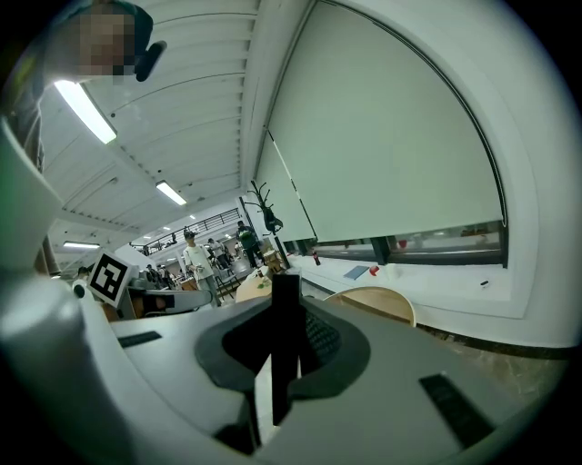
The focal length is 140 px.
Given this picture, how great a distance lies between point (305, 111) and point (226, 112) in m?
1.325

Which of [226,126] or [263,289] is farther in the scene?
[226,126]

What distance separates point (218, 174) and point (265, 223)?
2377 millimetres

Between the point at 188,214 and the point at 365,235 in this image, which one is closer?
the point at 365,235

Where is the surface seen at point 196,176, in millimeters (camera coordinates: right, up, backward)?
(-2072, 1183, -2639)

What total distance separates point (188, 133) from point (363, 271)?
289.1 cm

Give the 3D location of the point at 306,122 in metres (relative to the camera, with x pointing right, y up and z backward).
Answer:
(0.162, 1.046, -1.138)

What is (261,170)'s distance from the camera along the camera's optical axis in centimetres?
283.1

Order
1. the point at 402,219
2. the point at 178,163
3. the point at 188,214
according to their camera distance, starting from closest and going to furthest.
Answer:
1. the point at 402,219
2. the point at 178,163
3. the point at 188,214

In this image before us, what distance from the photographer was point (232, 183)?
377.1 cm

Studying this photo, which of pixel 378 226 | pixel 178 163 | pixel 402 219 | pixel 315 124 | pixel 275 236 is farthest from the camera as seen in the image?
pixel 178 163

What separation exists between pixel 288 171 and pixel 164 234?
18.685 feet

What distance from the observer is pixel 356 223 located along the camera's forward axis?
3.700 ft

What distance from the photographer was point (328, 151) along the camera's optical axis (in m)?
1.072

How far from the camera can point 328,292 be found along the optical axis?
65.74 inches

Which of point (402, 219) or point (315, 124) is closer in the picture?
point (402, 219)

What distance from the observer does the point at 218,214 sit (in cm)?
516.2

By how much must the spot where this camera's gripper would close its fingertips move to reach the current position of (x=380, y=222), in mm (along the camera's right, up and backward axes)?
(673, 106, -792)

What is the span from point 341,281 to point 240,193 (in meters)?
3.961

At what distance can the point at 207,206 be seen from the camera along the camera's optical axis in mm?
3852

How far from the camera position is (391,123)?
0.559 metres

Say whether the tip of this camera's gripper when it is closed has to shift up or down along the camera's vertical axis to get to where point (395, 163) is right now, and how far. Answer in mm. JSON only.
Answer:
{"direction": "up", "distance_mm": 443}

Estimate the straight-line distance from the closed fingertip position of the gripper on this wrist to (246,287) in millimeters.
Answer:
2001

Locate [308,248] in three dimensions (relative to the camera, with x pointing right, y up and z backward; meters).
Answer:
(0.375, -0.372, -2.636)

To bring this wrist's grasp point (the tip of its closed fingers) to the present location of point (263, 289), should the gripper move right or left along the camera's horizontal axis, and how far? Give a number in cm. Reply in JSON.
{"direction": "left", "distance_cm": 30.4}

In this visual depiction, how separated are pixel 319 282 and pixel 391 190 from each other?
1.462 metres

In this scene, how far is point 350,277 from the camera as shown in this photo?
1131mm
